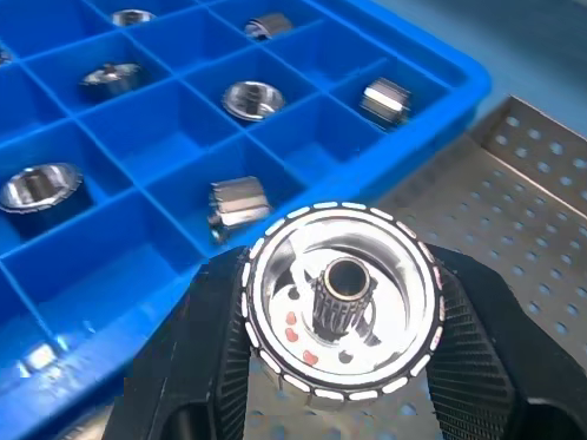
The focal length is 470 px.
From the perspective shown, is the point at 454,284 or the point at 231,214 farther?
the point at 231,214

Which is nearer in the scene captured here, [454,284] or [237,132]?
[454,284]

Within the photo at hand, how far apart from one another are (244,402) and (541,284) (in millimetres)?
230

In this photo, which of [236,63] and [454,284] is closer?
[454,284]

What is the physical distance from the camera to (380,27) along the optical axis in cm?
28.3

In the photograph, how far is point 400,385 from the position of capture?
0.074 m

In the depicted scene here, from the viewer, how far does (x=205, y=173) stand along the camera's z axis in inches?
8.64

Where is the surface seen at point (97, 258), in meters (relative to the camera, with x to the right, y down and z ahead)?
(-0.085, 0.017, 0.200)

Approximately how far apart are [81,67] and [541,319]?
0.281 metres

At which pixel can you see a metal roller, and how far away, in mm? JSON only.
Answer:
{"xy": [338, 314], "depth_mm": 79}

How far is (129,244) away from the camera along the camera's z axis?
20.8 cm

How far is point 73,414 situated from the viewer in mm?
133

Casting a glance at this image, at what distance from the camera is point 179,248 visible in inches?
7.73

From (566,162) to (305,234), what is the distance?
261 millimetres

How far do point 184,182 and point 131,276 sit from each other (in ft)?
0.159

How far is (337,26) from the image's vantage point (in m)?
0.296

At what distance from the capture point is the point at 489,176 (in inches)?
11.90

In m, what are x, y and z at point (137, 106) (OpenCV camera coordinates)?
(-0.080, -0.058, 0.235)
